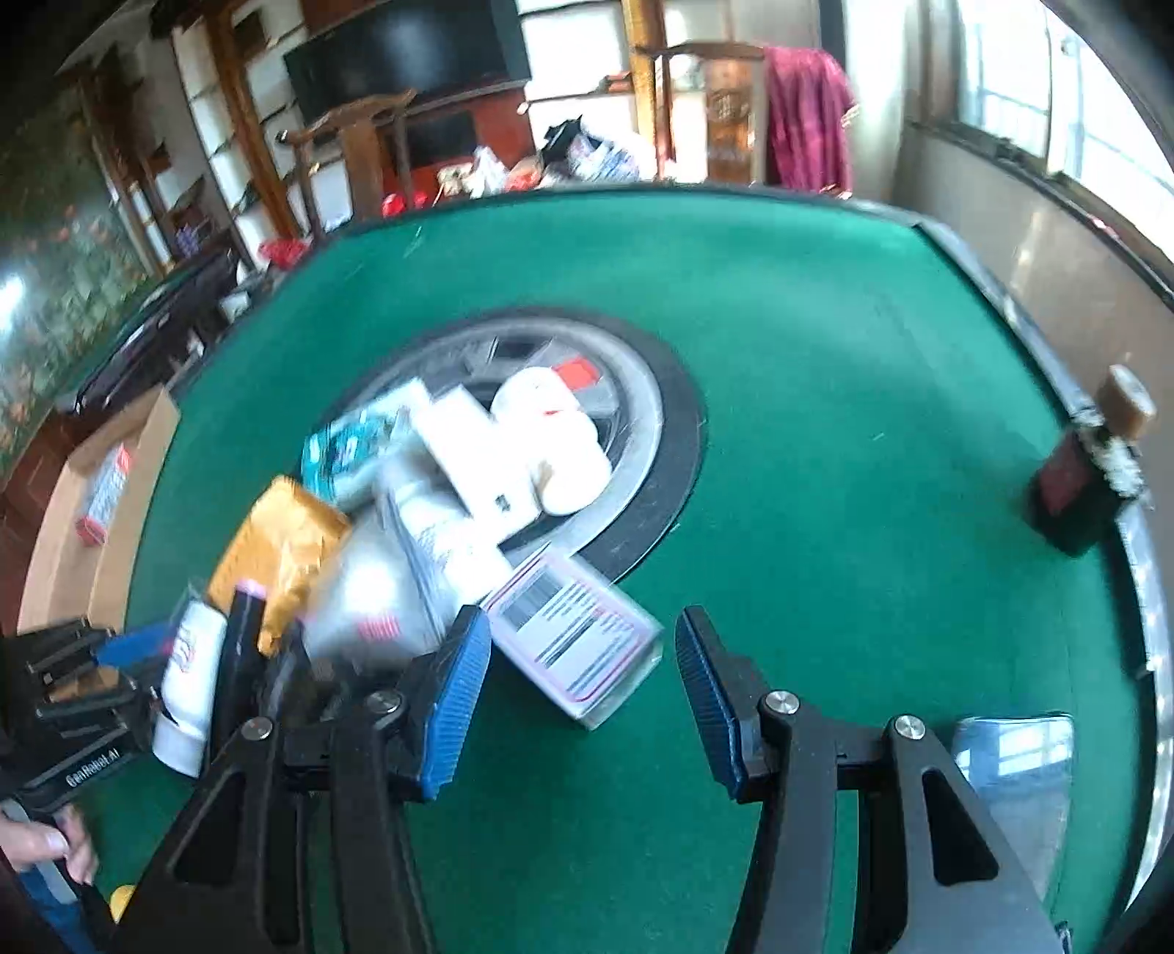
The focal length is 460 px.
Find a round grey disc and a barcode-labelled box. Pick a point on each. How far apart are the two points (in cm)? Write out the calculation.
Round grey disc: at (661, 412), depth ≈ 22.4 cm
Barcode-labelled box: at (580, 639), depth ≈ 12.2 cm
Gap across the image ≈ 9.2 cm
Depth gap = 22.4 - 12.2 = 10.2 cm
Distance = sqrt(gap across the image^2 + depth gap^2) = sqrt(9.2^2 + 10.2^2) = 13.7 cm
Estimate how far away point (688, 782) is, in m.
0.125
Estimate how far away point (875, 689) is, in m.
0.130
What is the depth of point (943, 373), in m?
0.218
